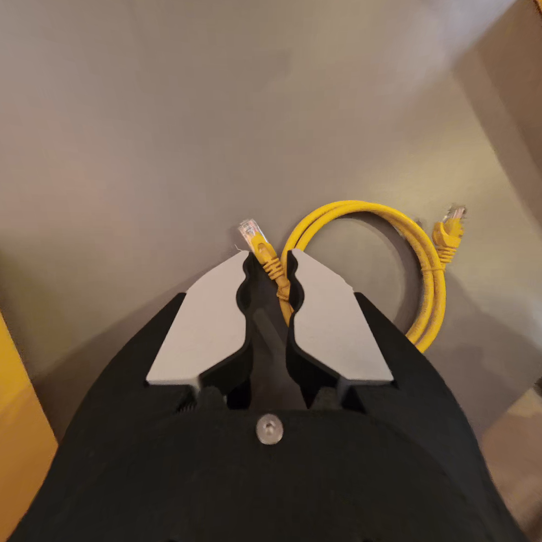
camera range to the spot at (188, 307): 86 millimetres.
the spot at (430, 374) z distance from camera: 64 millimetres.
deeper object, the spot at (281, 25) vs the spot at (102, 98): The spot at (281, 25).
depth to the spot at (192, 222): 140 millimetres.
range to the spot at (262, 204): 150 millimetres.
